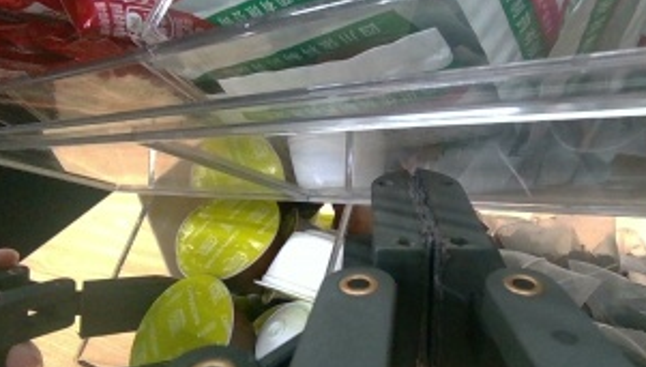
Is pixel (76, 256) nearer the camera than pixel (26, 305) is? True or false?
false
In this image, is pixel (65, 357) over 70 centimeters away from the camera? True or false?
false
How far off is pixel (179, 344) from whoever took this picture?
19 centimeters
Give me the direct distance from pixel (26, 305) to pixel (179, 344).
6 centimeters
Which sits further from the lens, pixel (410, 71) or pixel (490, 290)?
pixel (410, 71)
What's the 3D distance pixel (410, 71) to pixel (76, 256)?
52 centimeters
